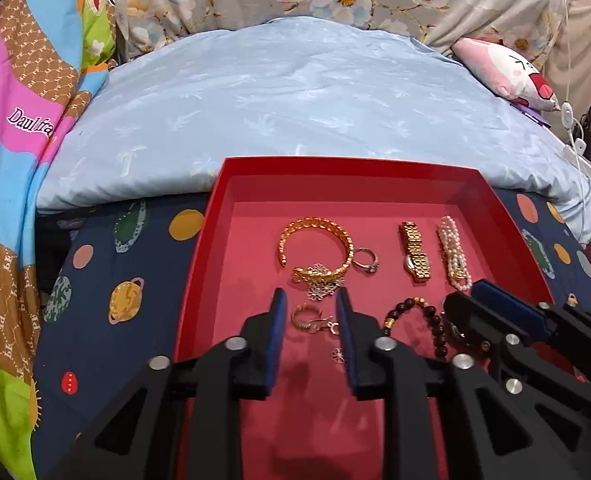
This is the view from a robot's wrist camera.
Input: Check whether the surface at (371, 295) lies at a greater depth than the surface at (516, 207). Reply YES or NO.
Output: NO
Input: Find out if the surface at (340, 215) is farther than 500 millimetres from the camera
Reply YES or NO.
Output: NO
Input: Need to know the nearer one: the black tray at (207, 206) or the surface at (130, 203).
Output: I can't see the black tray here.
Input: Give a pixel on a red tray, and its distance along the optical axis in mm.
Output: (348, 162), 202 millimetres
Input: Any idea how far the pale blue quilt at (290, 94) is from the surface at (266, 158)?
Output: about 177 millimetres
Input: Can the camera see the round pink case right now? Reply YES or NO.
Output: NO
